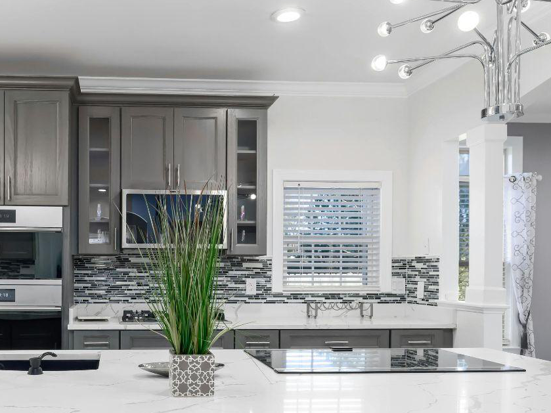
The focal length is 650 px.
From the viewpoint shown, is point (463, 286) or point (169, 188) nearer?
point (169, 188)

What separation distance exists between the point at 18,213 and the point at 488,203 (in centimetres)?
290

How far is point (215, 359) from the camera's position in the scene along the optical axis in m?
1.92

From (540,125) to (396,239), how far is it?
6.93 feet

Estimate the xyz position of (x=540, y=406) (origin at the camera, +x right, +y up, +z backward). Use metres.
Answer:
(0.60, -0.47, -1.60)

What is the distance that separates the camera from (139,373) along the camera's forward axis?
6.33 ft

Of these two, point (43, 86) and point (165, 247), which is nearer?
point (165, 247)

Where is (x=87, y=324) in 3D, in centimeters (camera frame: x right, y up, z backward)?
(-121, -75, -398)

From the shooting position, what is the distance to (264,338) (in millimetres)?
4384

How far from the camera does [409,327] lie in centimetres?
456

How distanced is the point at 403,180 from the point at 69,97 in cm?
255

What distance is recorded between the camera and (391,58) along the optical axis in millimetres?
4622

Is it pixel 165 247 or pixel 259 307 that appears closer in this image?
pixel 165 247

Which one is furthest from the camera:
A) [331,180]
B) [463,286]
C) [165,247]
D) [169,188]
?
[463,286]

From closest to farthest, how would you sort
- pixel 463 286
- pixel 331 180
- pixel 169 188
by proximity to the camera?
pixel 169 188 → pixel 331 180 → pixel 463 286

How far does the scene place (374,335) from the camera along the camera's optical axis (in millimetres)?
4541

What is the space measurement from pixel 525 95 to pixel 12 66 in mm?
3134

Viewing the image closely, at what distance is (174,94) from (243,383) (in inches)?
122

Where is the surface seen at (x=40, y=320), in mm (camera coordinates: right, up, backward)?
(-1452, -696, -3782)

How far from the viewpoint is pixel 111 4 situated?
3432mm

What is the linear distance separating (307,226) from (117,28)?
2073mm

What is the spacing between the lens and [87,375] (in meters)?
1.86

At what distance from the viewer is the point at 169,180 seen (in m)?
4.34
